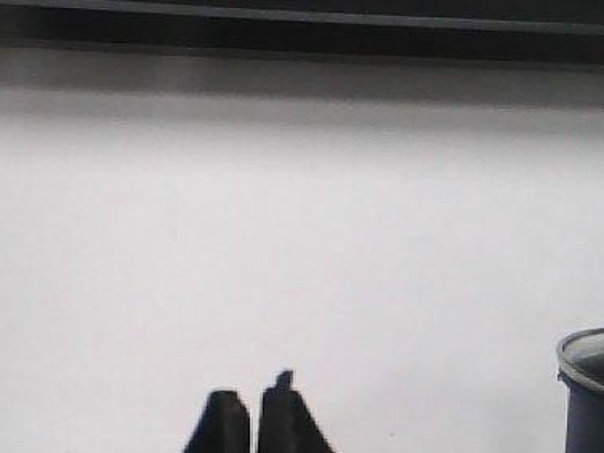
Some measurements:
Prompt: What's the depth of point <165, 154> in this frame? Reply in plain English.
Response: The depth is 55.2 cm.

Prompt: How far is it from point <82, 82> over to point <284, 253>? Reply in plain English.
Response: Close to 18.6 cm.

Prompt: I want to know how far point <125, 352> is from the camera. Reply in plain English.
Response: Its depth is about 56.3 cm.

